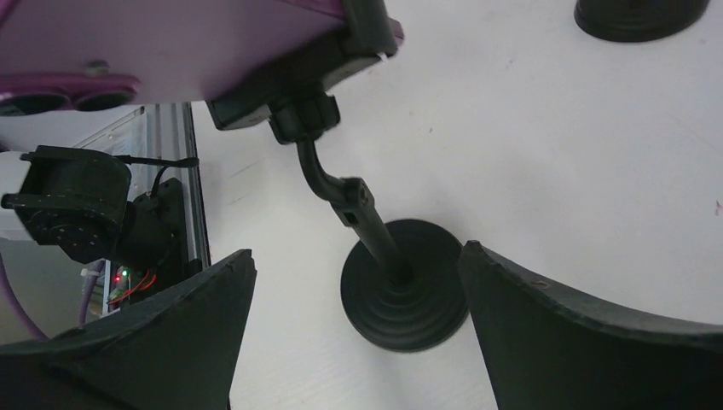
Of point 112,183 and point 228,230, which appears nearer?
point 112,183

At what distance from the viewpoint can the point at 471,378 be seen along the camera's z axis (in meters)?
0.262

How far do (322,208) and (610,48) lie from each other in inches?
13.04

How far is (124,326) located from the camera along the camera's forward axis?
74mm

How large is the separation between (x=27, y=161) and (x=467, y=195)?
0.380 m

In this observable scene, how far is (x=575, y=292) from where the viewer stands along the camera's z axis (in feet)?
0.331

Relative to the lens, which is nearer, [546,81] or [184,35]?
[184,35]

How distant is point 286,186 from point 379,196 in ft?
0.365

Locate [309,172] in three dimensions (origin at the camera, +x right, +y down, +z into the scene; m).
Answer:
(-0.022, -0.015, 0.154)

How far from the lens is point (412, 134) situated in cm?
39.0

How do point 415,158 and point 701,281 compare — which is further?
point 415,158

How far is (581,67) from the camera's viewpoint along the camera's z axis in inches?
14.42

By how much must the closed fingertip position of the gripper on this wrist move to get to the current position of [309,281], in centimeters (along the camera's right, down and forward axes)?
(-4.7, 5.0, 19.3)

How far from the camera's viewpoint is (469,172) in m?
0.346

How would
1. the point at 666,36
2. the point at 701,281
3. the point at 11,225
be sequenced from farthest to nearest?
1. the point at 666,36
2. the point at 11,225
3. the point at 701,281

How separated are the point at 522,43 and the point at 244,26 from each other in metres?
0.396

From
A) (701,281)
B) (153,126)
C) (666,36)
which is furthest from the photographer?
(153,126)

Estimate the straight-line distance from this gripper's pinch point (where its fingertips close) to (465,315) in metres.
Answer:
0.166

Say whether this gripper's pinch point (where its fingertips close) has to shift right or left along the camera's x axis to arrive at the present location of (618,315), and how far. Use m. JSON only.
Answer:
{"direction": "right", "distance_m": 0.060}

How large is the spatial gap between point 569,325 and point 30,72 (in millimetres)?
133

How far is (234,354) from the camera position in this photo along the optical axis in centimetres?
11.6

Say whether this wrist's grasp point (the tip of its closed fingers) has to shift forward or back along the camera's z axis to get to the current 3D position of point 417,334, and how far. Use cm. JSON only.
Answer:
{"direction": "forward", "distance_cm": 12.7}

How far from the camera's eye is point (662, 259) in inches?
10.31

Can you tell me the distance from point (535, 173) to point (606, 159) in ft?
0.190

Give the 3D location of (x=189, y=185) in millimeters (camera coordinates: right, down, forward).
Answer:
(-217, -28, 462)

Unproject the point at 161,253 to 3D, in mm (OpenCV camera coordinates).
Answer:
(-221, 49, 403)

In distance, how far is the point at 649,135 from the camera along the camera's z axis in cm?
31.0
